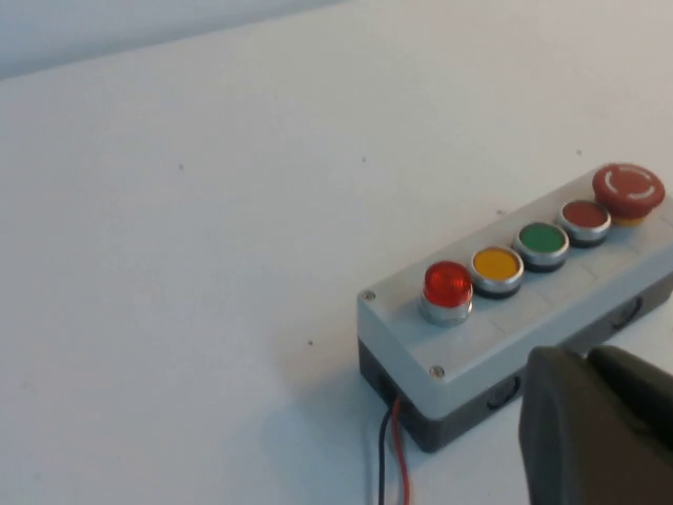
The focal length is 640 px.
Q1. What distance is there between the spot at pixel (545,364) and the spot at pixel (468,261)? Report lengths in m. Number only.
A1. 0.238

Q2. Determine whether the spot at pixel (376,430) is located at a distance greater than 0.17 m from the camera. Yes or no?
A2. yes

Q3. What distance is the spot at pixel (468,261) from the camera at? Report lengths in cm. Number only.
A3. 34.3

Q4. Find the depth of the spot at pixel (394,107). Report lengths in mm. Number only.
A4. 577

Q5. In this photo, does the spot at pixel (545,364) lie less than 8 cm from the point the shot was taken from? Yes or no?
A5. no

